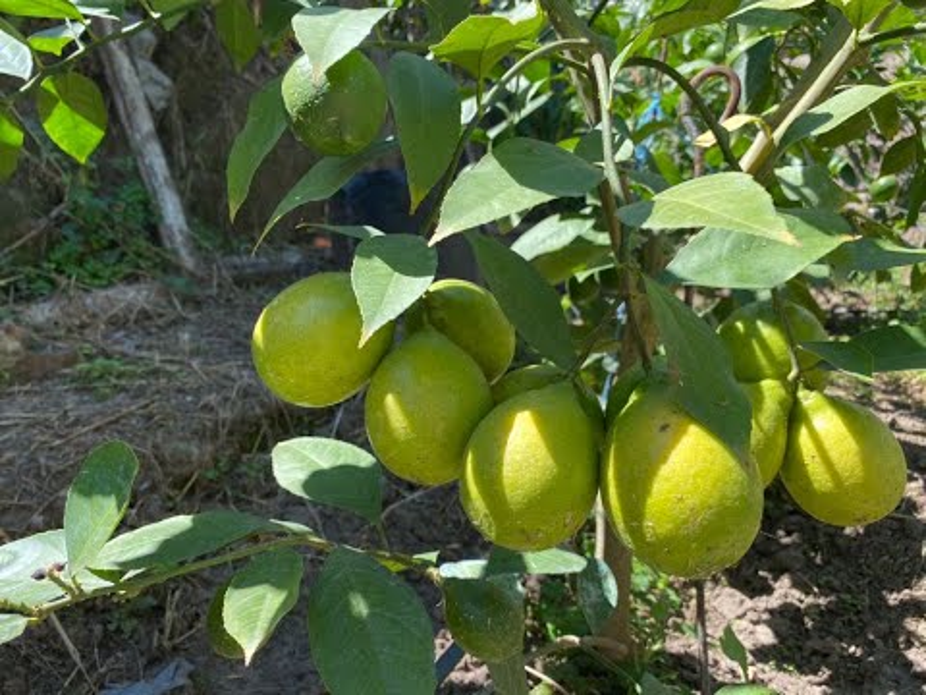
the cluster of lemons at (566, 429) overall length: 303 millimetres
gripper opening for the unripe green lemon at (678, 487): 59 millimetres
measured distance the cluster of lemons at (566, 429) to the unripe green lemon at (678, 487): 58 millimetres
